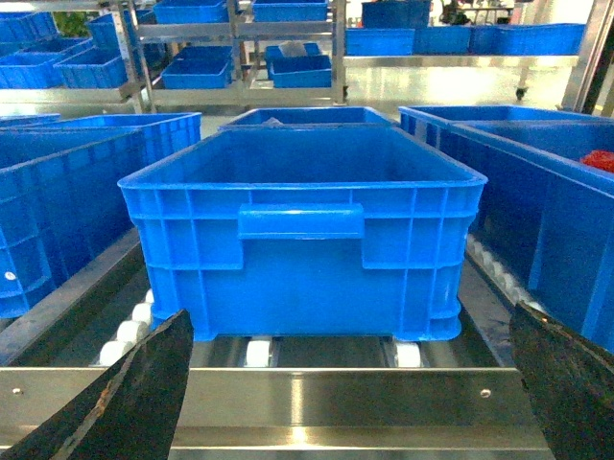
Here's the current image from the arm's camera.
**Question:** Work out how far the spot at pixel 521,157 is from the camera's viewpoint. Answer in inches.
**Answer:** 17.9 in.

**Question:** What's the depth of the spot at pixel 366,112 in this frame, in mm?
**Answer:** 1083 mm.

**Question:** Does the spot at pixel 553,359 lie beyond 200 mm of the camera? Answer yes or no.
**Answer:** No.

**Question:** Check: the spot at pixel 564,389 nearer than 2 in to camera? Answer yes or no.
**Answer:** No.

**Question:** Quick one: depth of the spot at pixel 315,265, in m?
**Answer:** 0.344 m.

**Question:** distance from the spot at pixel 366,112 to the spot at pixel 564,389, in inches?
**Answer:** 42.5 in.

